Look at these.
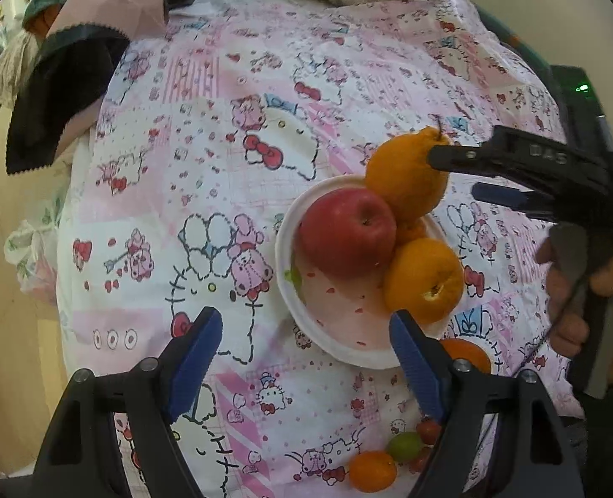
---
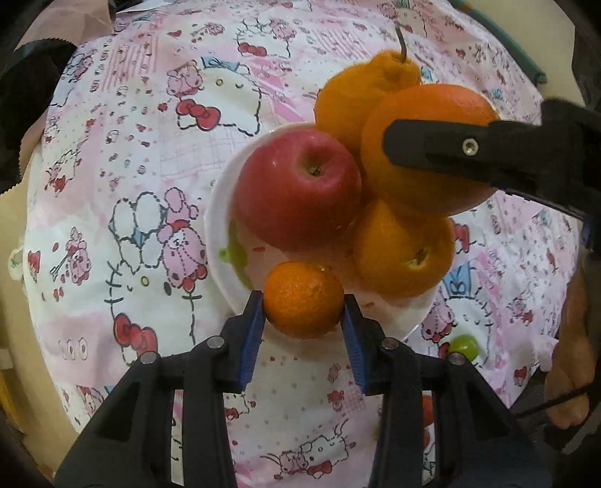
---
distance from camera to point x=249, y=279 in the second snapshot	15.7 cm
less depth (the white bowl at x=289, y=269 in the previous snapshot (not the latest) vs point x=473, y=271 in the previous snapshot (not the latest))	the white bowl at x=289, y=269 in the previous snapshot (not the latest)
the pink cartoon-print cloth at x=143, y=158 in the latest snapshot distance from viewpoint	16.2 cm
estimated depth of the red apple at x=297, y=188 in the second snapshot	12.2 cm
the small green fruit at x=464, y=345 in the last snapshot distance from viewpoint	16.9 cm
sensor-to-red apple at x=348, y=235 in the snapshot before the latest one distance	19.9 cm
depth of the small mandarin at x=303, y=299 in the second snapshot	10.8 cm
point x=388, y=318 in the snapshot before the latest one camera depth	24.8 cm
